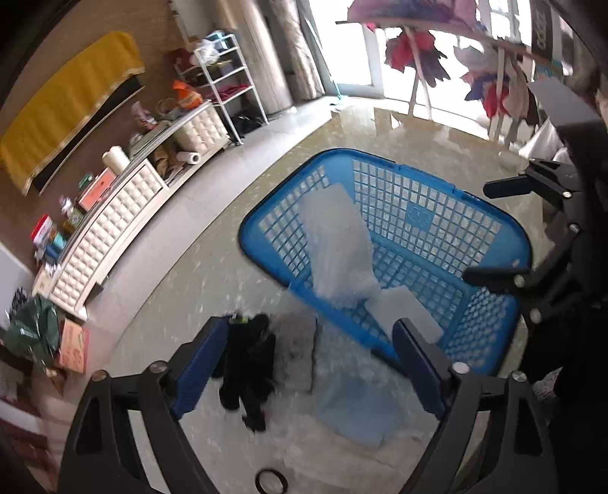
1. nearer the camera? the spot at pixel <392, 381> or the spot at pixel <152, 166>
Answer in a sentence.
The nearer to the camera, of the spot at pixel <392, 381> and the spot at pixel <152, 166>, is the spot at pixel <392, 381>.
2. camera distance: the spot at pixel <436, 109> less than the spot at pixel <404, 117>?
nope
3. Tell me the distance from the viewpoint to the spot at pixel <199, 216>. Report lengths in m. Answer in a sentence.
Along the camera's viewing axis, the spot at pixel <199, 216> is 1.196 m out.
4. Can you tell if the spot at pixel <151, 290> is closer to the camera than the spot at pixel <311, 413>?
nope
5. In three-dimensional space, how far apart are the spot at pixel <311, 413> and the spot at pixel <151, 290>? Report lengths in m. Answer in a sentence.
distance from the spot at pixel <311, 413> to the spot at pixel <151, 290> is roughly 1.120 m
